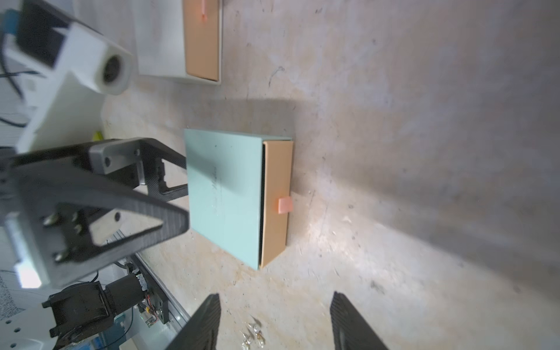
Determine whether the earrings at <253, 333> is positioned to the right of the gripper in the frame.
No.
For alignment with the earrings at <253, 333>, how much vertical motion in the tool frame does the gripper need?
Down: 162 mm.
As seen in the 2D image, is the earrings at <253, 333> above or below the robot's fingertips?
Below.
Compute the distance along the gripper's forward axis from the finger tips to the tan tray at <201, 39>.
131 mm.
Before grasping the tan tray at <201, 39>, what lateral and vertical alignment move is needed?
Left: 63 mm, then up: 116 mm.
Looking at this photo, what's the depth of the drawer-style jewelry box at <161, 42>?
173 mm.
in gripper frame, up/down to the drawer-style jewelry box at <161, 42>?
Up: 116 mm.
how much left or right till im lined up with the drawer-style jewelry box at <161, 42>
Left: 104 mm.
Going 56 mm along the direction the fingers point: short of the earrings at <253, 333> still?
Yes.
